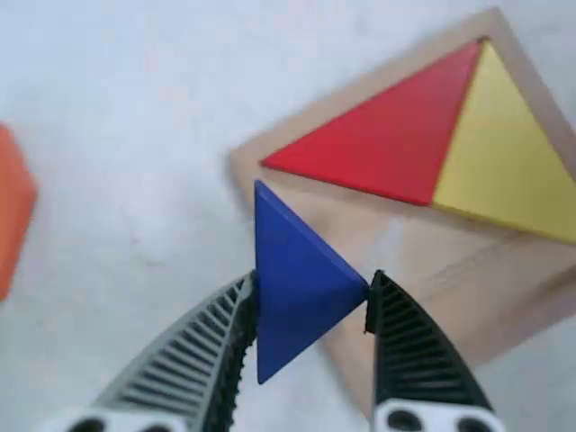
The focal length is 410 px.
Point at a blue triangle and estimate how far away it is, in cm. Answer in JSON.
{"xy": [297, 280], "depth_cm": 11.7}
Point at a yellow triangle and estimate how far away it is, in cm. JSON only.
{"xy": [499, 166], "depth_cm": 16.0}
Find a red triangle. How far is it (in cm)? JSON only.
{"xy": [387, 135], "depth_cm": 16.5}
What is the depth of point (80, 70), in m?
0.186
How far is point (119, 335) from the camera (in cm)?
17.5
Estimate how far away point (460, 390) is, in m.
0.082
